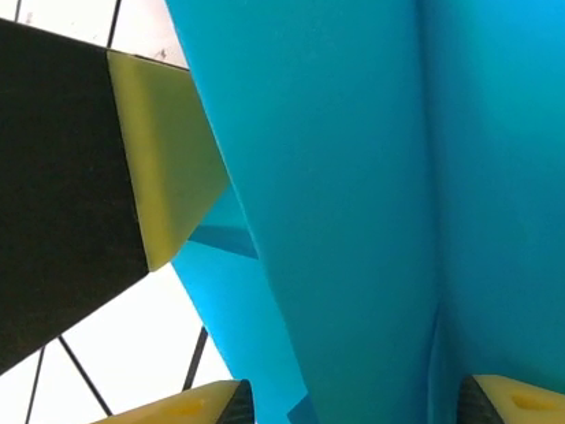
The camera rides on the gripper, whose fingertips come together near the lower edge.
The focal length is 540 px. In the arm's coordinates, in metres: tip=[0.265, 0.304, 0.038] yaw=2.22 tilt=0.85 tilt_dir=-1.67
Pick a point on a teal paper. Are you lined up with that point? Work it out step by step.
Teal paper: at (443, 163)
Going straight down, the gripper lands at: (356, 406)
Gap right in the picture ≈ 0.011 m
Gap up in the picture ≈ 0.042 m
Picture right, in the arm's axes = (cos(yaw), sin(yaw)) = (cos(2.22), sin(2.22)) = (-0.605, 0.797)
Picture up, in the arm's axes = (-sin(yaw), cos(yaw)) = (-0.797, -0.605)
Move = gap right × picture right + gap up × picture up = 0.011 × (-0.605, 0.797) + 0.042 × (-0.797, -0.605) = (-0.040, -0.017) m
New position = tip + move = (0.265, 0.304) + (-0.040, -0.017) = (0.225, 0.287) m
Distance to move = √((-0.040)² + (-0.017)²) = 0.043 m
Lined up (within 0.02 m)? 0.043 ≥ 0.02, so no
